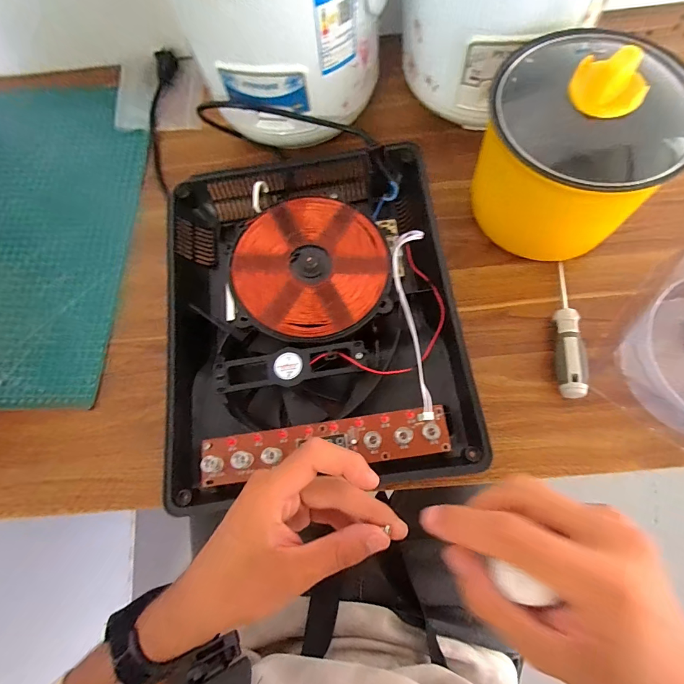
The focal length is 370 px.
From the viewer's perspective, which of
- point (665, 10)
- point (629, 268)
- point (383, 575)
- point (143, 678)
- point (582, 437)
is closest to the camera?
point (143, 678)

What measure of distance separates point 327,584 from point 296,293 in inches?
13.02

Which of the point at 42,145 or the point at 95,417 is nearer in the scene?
the point at 95,417

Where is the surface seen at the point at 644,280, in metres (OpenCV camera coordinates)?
(0.321, -0.064, 0.372)

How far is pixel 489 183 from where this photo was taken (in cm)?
37.1

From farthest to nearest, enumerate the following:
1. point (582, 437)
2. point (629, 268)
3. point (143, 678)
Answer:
point (629, 268) → point (582, 437) → point (143, 678)

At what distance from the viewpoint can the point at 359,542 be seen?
0.200m

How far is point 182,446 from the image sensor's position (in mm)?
332

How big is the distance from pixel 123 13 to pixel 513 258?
627 millimetres

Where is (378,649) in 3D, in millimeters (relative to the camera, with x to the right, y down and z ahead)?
(39, 321, 364)

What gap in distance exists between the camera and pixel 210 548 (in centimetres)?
21.5

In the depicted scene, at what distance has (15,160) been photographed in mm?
533

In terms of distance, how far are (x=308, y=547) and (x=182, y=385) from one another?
0.676 feet

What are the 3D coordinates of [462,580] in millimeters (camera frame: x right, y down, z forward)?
(59, 117, 171)

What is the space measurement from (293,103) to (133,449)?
0.393 metres

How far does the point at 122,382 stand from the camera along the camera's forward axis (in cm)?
40.7

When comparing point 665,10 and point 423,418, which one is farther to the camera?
point 665,10

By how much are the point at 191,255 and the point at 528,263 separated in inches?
14.22

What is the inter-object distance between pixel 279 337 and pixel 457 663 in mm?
385

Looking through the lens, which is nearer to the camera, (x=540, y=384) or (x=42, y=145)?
(x=540, y=384)

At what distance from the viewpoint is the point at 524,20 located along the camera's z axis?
1.102 ft

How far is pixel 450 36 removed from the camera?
38.1 cm

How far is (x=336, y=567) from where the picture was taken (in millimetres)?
198
